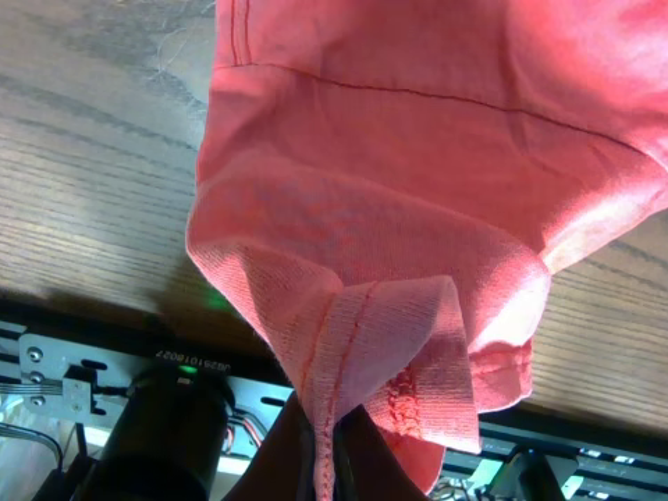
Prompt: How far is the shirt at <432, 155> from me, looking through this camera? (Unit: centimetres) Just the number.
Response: 22.4

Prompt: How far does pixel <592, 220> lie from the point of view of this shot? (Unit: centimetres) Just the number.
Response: 22.5

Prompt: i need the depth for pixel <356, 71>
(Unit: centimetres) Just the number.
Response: 21.4

